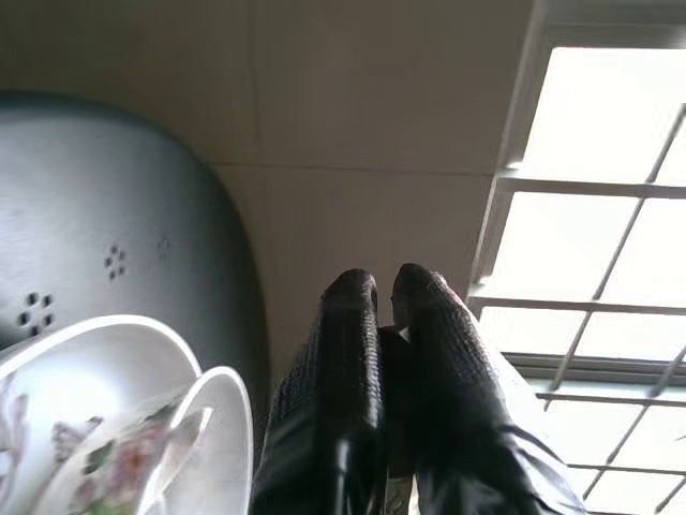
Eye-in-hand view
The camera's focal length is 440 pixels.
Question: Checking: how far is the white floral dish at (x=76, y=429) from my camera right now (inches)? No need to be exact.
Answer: 9 in.

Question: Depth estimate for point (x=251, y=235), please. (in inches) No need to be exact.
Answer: 22 in.

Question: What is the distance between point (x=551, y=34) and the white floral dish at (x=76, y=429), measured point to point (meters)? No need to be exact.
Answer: 0.56 m.

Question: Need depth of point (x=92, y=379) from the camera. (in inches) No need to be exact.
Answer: 9 in.

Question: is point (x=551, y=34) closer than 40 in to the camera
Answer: Yes.

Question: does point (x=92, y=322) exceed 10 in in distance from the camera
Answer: No.

